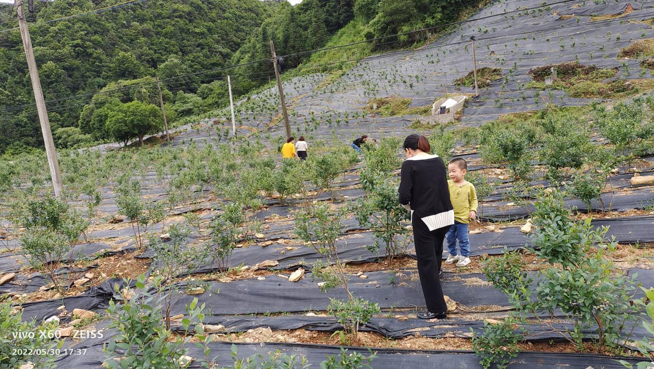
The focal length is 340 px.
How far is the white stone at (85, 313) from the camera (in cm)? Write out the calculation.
Endpoints: (72, 312), (96, 315)
Real size ≈ 29.0 cm
Apparent size = sqrt((96 - 72)^2 + (315 - 312)^2) = 24 px
Depth = focal length * real size / apparent size = 340 * 29.0 / 24 = 410.8 cm
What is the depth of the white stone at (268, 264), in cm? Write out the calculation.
Endpoints: (257, 264), (279, 262)
Real size ≈ 31.3 cm
Apparent size = sqrt((279 - 257)^2 + (264 - 262)^2) = 22 px
Depth = focal length * real size / apparent size = 340 * 31.3 / 22 = 483.7 cm
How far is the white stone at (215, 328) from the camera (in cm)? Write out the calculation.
Endpoints: (203, 327), (225, 328)
Real size ≈ 22.2 cm
Apparent size = sqrt((225 - 203)^2 + (328 - 327)^2) = 22 px
Depth = focal length * real size / apparent size = 340 * 22.2 / 22 = 343.1 cm
